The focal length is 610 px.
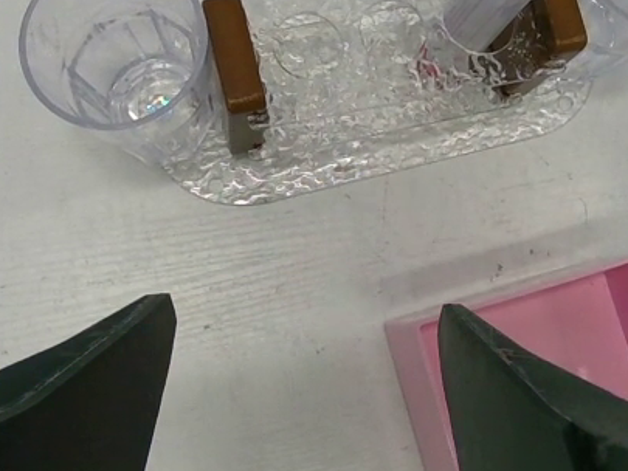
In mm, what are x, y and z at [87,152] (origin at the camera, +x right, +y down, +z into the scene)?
(-131, -48, 356)

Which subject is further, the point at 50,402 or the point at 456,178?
the point at 456,178

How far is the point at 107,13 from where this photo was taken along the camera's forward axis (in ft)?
1.04

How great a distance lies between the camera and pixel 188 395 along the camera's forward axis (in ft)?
1.12

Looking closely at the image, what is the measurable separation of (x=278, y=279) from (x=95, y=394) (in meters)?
0.26

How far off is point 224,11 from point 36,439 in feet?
0.82

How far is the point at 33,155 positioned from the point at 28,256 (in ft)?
0.19

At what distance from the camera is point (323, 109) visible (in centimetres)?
37.2

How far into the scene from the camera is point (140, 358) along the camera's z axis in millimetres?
126

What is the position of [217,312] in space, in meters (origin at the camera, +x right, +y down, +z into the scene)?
(-0.055, 0.044, 0.351)

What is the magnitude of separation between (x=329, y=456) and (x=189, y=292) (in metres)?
0.12

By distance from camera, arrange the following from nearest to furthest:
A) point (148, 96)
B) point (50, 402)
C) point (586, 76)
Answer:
point (50, 402) → point (148, 96) → point (586, 76)

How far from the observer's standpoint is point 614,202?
15.31 inches

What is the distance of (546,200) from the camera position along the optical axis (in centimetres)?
38.4

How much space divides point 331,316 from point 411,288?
0.170 ft

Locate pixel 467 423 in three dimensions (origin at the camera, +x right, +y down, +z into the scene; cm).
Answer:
(3.0, 3.6, 11.7)

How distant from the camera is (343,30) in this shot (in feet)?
1.25

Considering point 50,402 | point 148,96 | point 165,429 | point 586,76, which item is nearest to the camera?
point 50,402

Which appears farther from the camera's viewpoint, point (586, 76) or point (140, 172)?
point (586, 76)

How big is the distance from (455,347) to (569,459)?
0.06 metres

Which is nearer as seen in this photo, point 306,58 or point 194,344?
point 194,344

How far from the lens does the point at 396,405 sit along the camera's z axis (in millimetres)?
355

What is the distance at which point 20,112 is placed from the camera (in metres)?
0.35
